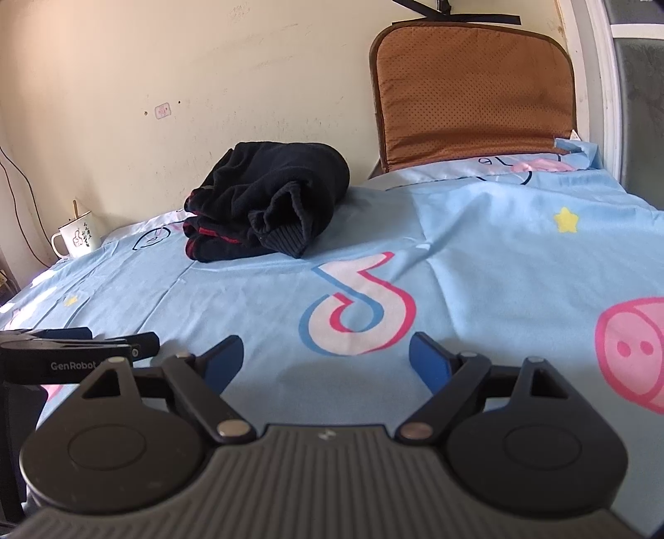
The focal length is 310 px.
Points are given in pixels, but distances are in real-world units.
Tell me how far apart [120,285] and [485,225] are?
0.394m

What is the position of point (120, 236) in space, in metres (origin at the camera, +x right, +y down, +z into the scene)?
(-0.423, -0.066, 0.518)

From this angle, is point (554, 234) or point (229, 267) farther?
point (229, 267)

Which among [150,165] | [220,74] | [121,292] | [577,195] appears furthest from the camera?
[150,165]

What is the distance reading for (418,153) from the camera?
0.400 m

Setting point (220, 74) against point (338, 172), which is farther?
point (220, 74)

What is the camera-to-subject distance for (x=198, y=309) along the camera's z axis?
22.5 cm

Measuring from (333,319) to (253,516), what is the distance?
14.8 cm

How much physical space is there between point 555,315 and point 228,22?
0.519 metres

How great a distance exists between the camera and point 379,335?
0.162m

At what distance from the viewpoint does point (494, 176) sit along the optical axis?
33.2 cm

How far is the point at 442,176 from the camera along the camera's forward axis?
355 millimetres

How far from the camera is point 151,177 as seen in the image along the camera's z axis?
1.535ft

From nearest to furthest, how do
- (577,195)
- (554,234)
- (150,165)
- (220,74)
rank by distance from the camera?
(554,234) < (577,195) < (220,74) < (150,165)

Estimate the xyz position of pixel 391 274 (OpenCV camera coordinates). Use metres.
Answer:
(0.043, 0.003, 0.208)

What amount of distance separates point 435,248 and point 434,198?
4.17 inches

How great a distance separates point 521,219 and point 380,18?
1.106 ft

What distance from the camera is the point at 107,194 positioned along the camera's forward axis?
19.24 inches

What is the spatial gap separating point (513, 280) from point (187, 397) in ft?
0.594

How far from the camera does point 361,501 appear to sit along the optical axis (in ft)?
0.131

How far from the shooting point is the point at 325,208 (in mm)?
251

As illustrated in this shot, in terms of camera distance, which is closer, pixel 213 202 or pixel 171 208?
pixel 213 202

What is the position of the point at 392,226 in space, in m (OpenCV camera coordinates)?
(0.057, -0.039, 0.273)
